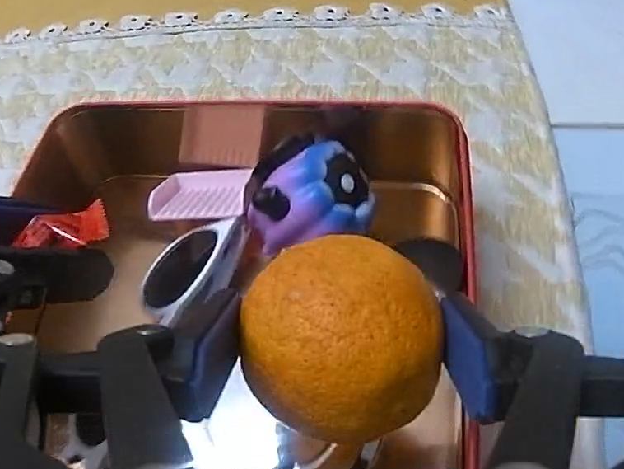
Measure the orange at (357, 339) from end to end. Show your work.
Physical size ≈ 4.2 cm
Opposite edges: (240, 339), (443, 339)
Size in the image = 443 − 240 = 203 px
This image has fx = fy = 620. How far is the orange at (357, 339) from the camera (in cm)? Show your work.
Distance from the camera = focal length × physical size ÷ size in the image = 620 × 4.2 ÷ 203 = 12.8 cm
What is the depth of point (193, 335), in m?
0.107
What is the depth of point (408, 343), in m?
0.119
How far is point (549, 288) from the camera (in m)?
0.256
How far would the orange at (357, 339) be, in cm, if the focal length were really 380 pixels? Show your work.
Distance from the camera = focal length × physical size ÷ size in the image = 380 × 4.2 ÷ 203 = 7.9 cm
